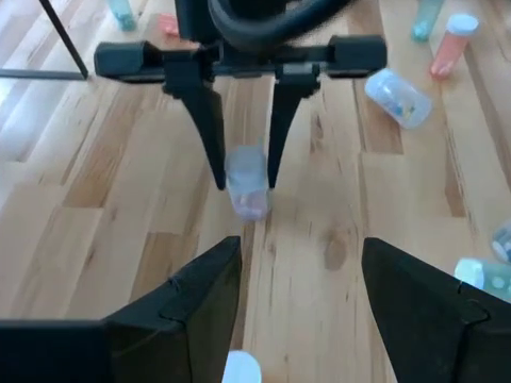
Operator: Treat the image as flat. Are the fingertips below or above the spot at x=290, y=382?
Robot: above
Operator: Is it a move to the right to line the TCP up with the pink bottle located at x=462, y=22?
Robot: yes
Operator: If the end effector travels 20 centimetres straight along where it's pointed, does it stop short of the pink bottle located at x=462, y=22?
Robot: yes
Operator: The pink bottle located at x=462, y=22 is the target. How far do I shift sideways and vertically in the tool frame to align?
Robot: right 16.6 centimetres / up 9.8 centimetres
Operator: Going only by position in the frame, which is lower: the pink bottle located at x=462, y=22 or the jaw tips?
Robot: the jaw tips
